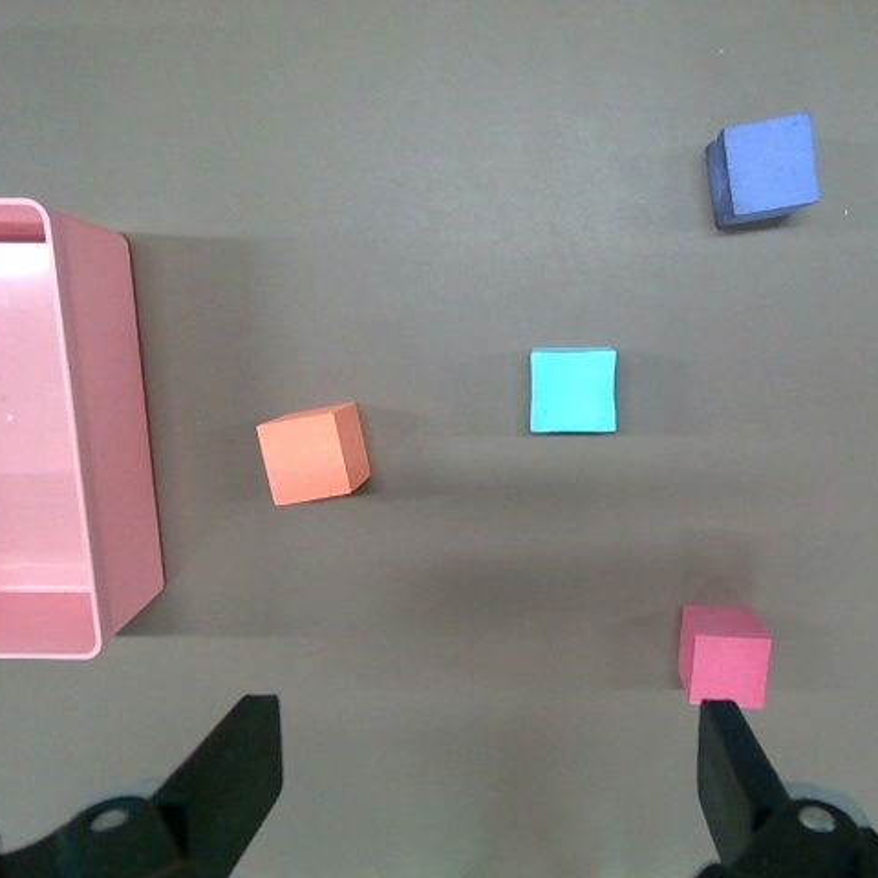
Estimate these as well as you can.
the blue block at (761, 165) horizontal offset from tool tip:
0.16 m right
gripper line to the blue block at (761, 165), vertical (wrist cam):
0.22 m up
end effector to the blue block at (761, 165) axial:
0.33 m
